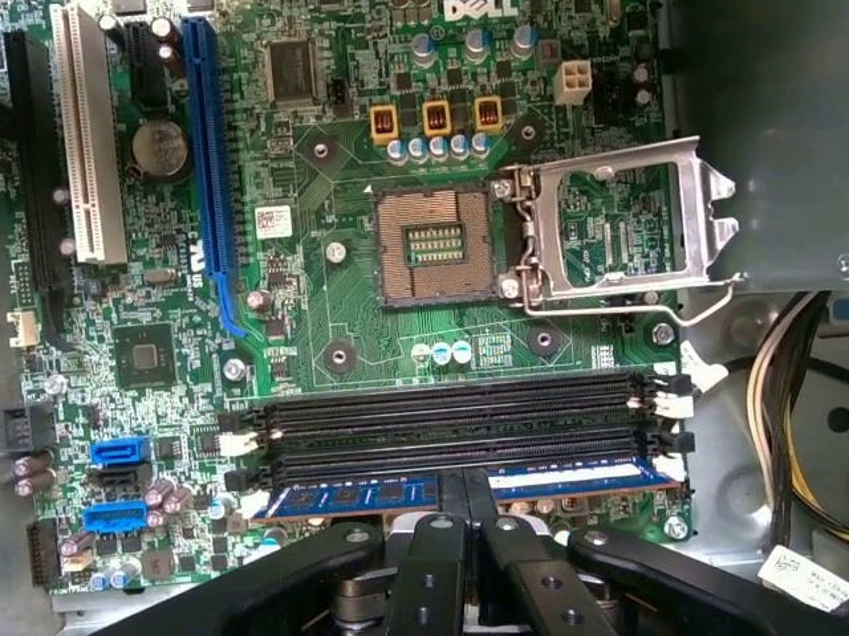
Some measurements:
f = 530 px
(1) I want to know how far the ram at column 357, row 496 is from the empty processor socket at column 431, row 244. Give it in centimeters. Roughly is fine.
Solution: 9 cm
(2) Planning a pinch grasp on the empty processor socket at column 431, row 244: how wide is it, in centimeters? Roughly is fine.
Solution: 4 cm
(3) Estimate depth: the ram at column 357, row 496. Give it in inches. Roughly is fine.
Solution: 7 in
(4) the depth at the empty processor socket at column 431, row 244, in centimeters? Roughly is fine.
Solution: 19 cm
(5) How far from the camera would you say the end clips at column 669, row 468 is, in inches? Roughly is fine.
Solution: 7 in
